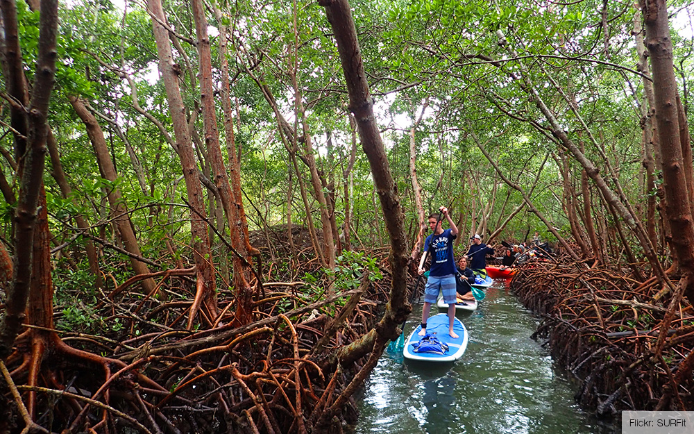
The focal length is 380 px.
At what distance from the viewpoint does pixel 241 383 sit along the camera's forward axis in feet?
9.00

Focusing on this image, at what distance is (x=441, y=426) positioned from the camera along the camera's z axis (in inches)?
161

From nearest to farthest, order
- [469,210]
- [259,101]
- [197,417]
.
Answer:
[197,417] < [259,101] < [469,210]

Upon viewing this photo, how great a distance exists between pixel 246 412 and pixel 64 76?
288 centimetres

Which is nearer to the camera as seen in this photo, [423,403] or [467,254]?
[423,403]

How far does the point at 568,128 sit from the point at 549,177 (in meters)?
12.8

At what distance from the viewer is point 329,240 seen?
6.16 meters

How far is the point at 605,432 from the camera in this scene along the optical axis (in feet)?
12.2

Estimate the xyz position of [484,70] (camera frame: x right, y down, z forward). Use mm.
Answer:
(1923, -2044, 5336)

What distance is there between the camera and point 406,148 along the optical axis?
12516 millimetres

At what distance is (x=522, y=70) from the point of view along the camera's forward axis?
14.6 feet

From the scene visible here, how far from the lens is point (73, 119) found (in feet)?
15.2

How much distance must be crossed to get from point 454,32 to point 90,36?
5270mm

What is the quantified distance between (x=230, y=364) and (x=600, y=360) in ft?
13.1

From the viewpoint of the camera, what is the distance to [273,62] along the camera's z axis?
625 centimetres

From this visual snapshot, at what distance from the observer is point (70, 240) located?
3.46 metres

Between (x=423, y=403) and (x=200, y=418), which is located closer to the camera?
(x=200, y=418)

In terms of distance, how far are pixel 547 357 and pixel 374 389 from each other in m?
2.88

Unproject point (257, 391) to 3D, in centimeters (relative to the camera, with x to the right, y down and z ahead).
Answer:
(-64, 126, 276)

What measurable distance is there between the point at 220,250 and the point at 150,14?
294cm

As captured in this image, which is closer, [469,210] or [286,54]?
[286,54]

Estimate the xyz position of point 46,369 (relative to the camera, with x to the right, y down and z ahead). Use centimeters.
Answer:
(-206, 105, 262)

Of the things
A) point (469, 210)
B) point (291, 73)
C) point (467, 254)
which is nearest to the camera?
point (291, 73)
